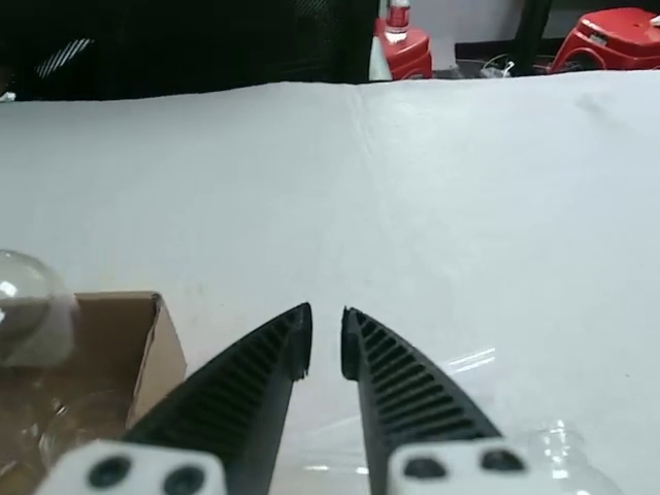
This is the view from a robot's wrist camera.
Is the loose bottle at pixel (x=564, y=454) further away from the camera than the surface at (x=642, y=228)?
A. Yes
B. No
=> B.
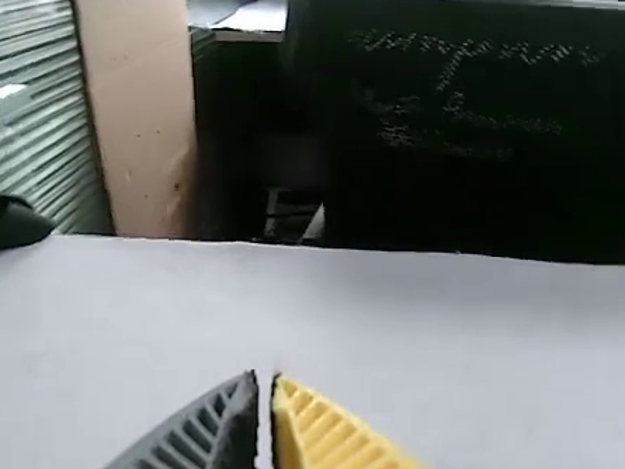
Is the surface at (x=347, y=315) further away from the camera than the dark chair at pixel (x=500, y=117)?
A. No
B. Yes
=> A.
